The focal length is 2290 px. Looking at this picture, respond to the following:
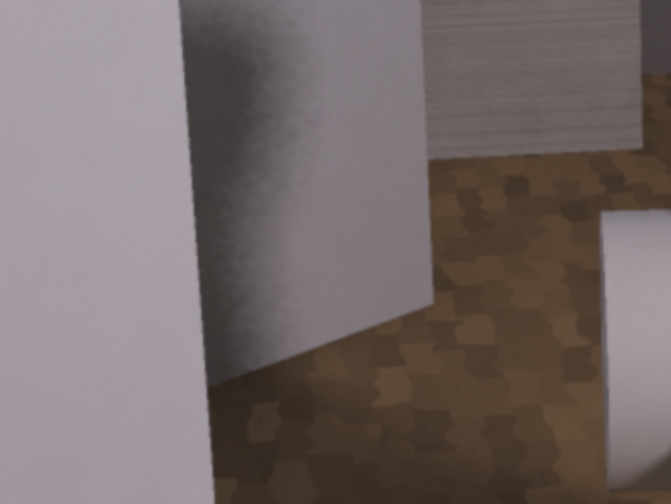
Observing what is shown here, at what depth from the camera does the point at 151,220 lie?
68.3 cm

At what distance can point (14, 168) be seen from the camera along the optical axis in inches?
25.96

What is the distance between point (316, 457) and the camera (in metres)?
1.11

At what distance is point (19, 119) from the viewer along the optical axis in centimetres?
65.7

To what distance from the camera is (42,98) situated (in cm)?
65.8

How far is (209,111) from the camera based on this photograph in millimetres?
1177

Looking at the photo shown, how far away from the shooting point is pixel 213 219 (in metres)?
1.19
